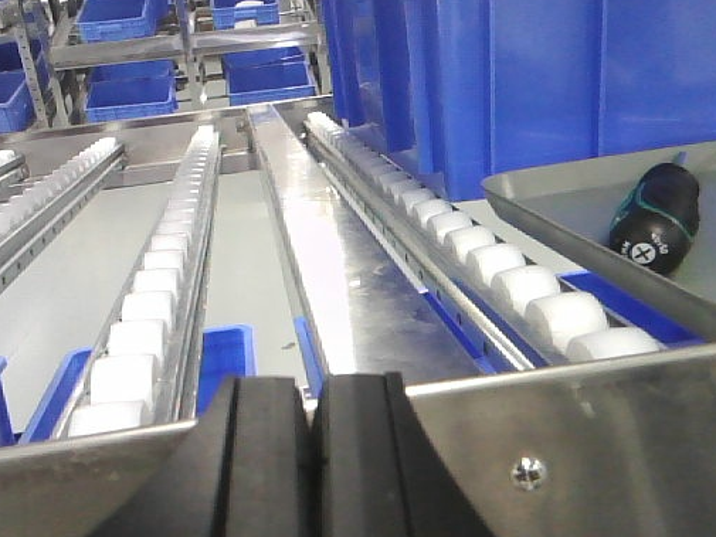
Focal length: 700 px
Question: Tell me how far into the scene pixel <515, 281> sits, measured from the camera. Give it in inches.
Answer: 11.9 inches

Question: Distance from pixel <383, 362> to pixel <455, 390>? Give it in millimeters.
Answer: 80 millimeters

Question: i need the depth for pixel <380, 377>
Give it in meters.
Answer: 0.110 meters

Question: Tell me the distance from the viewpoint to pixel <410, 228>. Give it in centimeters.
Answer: 45.1 centimeters

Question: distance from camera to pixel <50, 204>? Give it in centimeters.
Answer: 64.3 centimeters

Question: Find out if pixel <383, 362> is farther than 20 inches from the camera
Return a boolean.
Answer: false

